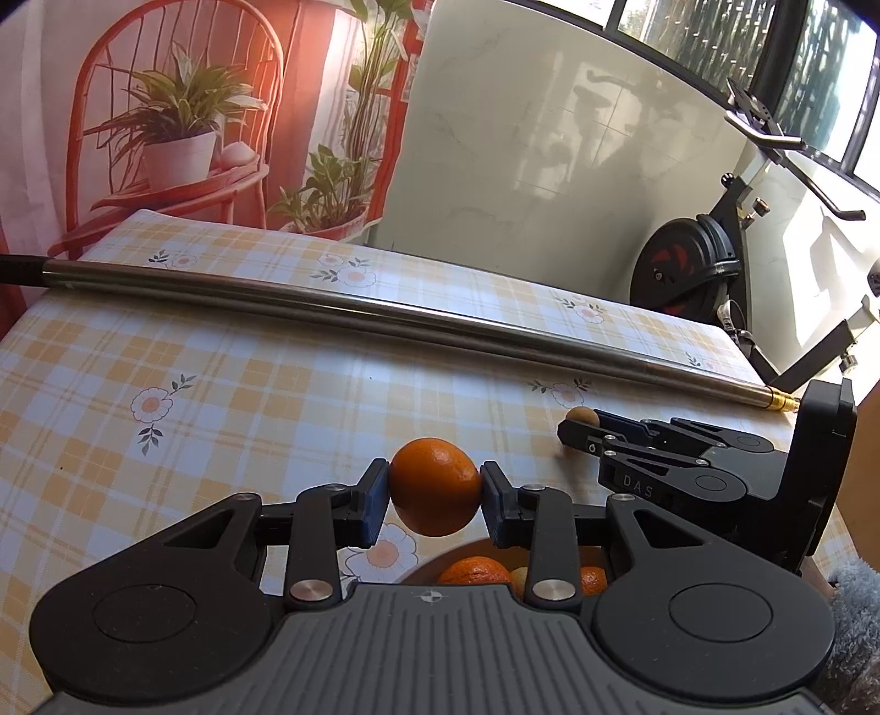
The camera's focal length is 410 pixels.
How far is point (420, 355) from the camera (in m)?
0.331
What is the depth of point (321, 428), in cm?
25.5
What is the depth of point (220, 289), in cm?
29.8
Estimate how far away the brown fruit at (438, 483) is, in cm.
13.8
